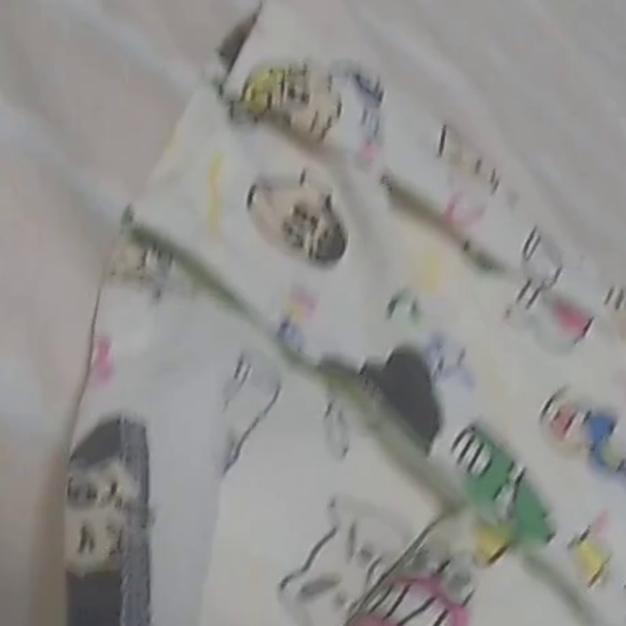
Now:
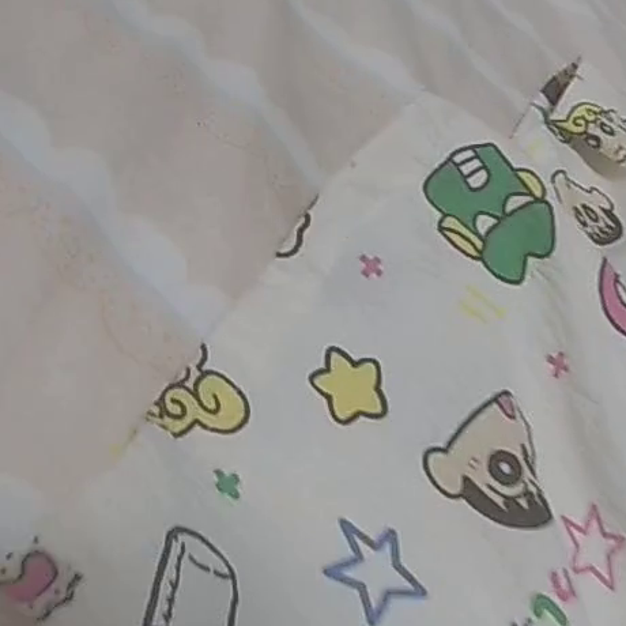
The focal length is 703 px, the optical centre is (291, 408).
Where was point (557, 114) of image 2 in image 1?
[233, 88]
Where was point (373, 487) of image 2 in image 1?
out of view
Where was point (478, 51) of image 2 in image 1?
[127, 19]
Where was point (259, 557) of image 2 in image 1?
out of view
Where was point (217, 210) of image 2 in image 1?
out of view
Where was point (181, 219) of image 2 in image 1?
out of view
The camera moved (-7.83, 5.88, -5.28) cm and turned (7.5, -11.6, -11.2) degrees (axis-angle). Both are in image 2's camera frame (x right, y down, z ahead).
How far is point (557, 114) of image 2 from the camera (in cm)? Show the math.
Same point in image 1: (233, 88)
Lens distortion: too large to triangulate
Estimated depth ≈ 31.7 cm
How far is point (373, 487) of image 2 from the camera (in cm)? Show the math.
Same point in image 1: out of view, so can't triangulate
Estimated depth ≈ 18.2 cm
